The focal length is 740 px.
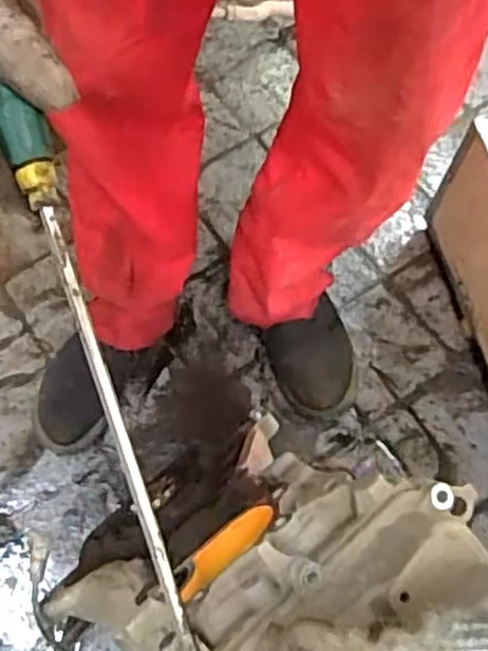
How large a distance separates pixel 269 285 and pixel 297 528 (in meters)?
0.412

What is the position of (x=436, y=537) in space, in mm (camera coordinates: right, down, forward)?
(95, 107, 395)

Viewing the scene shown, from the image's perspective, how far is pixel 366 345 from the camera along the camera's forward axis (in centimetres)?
106.7

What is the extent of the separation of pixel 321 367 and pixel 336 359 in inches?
0.90

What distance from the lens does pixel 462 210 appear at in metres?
0.987

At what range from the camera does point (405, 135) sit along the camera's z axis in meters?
0.601

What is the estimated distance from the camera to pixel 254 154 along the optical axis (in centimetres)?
119.2

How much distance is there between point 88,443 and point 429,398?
456 millimetres

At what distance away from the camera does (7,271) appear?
3.465 feet

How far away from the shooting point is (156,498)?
67.9 centimetres

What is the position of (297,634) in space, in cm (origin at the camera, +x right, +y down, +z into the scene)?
(2.2, 13.8, 33.8)

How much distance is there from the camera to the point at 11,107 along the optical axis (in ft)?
1.229

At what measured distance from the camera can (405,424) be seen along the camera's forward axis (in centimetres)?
101.7

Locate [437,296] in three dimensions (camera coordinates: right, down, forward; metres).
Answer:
(0.266, -0.041, 1.101)

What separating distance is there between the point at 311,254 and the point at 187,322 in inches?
9.93

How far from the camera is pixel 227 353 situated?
1.031 metres

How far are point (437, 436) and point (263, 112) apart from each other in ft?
1.884
